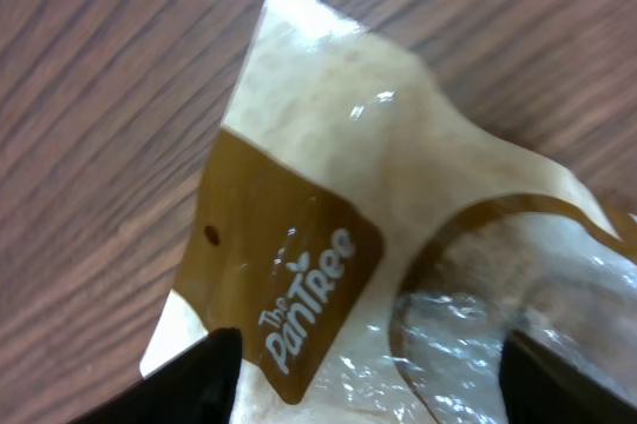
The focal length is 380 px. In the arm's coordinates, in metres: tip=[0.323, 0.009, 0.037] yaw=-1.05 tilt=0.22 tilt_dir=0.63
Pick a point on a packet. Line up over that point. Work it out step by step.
Packet: at (399, 240)
Going straight down, the gripper lands at: (371, 282)
Gap right in the image ≈ 0.010 m
Gap up in the image ≈ 0.015 m
Image right, in the arm's axes = (cos(yaw), sin(yaw)) = (cos(-1.05), sin(-1.05)) = (0.498, -0.867)
Image up, in the arm's axes = (-sin(yaw), cos(yaw)) = (0.867, 0.498)
Move = gap right × image right + gap up × image up = 0.010 × (0.498, -0.867) + 0.015 × (0.867, 0.498) = (0.018, -0.001) m
Target = tip + move = (0.323, 0.009) + (0.018, -0.001) = (0.341, 0.008) m
Length of the move = √(0.018² + (-0.001)²) = 0.018 m
Lined up to begin with (within 0.02 m)? 0.018 < 0.02, so yes
